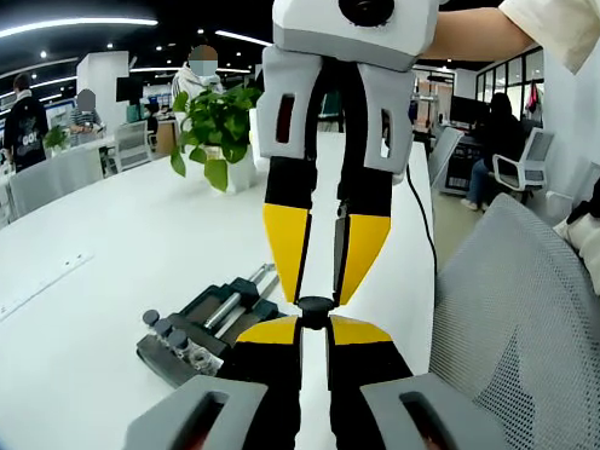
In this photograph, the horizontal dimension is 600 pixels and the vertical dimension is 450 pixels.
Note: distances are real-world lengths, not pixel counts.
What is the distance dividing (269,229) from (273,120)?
52 millimetres

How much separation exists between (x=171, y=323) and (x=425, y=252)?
398 millimetres

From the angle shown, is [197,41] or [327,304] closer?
[327,304]

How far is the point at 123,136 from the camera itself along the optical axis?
2.449m

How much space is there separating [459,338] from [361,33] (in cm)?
30.6

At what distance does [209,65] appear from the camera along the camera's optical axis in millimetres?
1441

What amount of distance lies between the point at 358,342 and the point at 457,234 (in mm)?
2056

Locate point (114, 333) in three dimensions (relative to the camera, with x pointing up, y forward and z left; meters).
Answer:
(-0.146, 0.243, 0.240)

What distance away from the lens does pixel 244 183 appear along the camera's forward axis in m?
0.679

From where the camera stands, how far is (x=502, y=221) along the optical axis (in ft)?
0.808

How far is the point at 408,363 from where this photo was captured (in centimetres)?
22.6

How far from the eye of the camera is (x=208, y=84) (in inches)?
57.93

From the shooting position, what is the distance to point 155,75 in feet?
15.182

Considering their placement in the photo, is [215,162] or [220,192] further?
[220,192]

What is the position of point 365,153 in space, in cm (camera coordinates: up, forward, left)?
(3.4, 11.5, -3.1)

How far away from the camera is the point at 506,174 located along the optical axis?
1669mm

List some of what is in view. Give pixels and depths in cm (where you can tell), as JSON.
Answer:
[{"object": "green plant", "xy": [218, 128], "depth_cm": 57.7}, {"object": "small dark rubber stopper", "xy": [313, 306], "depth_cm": 11.8}, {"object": "grey mesh chair", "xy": [518, 326]}, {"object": "dark vise", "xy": [218, 311], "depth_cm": 25.4}]

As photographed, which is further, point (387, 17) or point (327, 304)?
point (327, 304)
